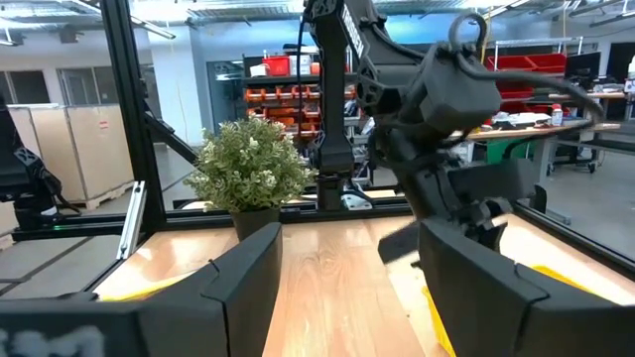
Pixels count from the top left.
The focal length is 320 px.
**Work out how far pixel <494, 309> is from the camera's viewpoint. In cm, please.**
Pixel <494, 309> sits about 6.6 centimeters away.

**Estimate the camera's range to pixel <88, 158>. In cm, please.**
About 345.2 centimeters from the camera.

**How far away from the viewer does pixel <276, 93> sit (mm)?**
2321 millimeters, roughly.

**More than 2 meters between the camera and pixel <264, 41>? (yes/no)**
yes

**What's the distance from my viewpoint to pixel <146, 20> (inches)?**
Roughly 177.3 inches from the viewpoint.

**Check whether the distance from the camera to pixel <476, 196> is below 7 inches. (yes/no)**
no

